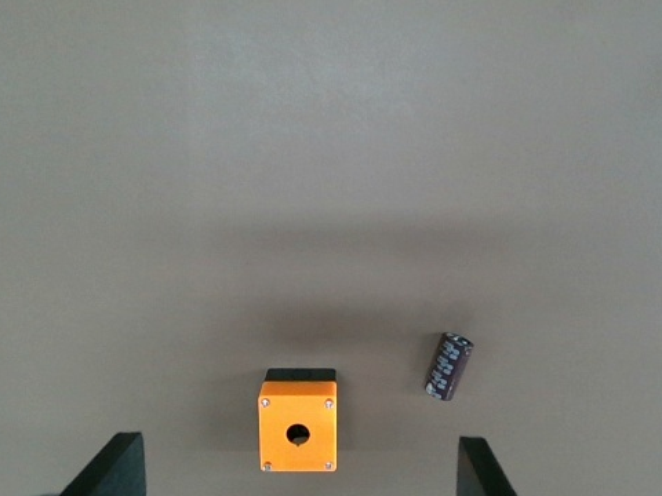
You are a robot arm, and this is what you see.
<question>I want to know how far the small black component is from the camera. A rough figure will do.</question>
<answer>52 centimetres</answer>
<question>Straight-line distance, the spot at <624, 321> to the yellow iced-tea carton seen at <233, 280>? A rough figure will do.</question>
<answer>Not in frame</answer>
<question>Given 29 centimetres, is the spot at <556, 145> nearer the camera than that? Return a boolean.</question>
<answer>False</answer>
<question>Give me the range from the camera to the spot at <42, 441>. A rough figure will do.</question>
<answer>56 centimetres</answer>
